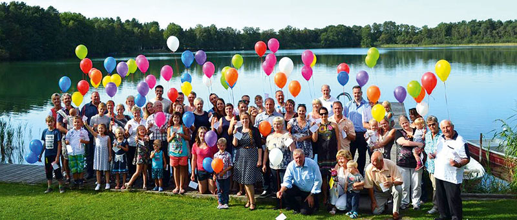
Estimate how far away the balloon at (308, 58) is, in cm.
944.5
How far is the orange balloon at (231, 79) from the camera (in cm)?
863.3
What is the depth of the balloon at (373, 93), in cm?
750.4
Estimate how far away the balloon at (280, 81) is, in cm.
846.9
